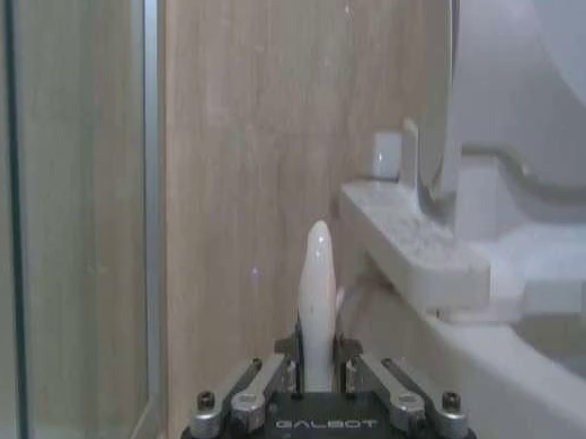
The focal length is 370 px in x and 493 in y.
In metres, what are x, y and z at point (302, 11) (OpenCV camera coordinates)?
(0.019, -0.303, 0.721)

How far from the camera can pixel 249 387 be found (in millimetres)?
137

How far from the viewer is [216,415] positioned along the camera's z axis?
0.398 ft

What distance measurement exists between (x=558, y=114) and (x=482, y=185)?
102mm

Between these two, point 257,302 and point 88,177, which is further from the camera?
point 257,302

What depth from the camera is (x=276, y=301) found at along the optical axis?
2.451 feet

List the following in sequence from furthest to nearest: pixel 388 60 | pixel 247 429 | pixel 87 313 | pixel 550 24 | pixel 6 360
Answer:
pixel 388 60 > pixel 550 24 > pixel 87 313 > pixel 6 360 > pixel 247 429

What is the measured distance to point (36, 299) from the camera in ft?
0.90

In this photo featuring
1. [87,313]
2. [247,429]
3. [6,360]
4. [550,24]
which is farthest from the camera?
[550,24]

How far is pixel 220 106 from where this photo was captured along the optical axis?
2.359 feet

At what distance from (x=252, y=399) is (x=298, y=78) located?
2.142ft

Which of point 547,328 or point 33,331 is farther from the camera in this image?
point 547,328

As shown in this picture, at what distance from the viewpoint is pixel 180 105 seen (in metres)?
0.71

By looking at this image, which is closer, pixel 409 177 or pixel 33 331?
pixel 33 331

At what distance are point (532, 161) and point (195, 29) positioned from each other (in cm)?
58.6

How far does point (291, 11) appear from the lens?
71.9cm

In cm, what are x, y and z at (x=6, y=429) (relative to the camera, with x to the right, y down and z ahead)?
(-18.4, 10.1, 23.5)

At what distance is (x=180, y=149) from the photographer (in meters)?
0.72

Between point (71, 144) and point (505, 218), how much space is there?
1.581 ft

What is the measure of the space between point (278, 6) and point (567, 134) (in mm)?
515

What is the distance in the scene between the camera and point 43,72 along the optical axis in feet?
0.94

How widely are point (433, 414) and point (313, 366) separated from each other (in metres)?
0.08

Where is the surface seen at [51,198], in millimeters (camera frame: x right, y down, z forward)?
(-198, -13, 303)
